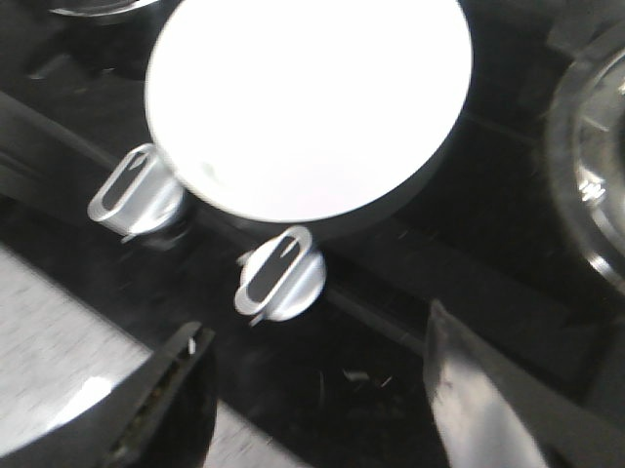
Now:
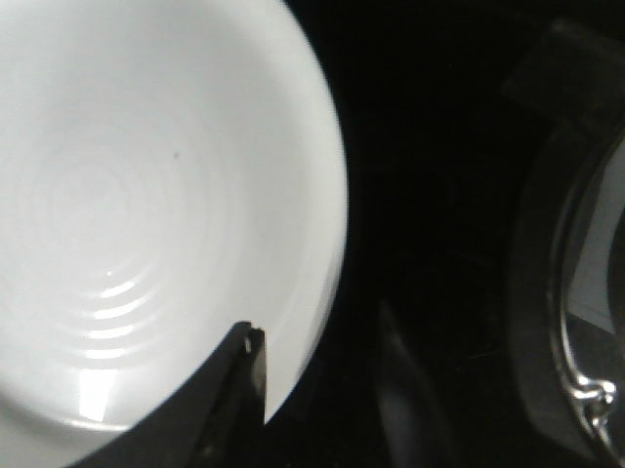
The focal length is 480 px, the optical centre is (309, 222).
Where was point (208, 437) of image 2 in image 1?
on the gripper
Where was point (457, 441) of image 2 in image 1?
on the gripper
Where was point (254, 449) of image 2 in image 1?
on the gripper
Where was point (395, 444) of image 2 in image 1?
on the gripper
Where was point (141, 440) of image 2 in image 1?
on the gripper
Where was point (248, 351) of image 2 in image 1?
on the gripper
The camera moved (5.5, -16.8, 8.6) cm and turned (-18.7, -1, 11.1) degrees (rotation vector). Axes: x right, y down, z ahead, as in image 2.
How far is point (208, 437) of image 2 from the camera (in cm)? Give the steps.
Same point in image 1: it moves with the camera, so can't triangulate
Depth ≈ 6.9 cm
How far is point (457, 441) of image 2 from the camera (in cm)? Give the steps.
Same point in image 1: it moves with the camera, so can't triangulate
Depth ≈ 6.6 cm
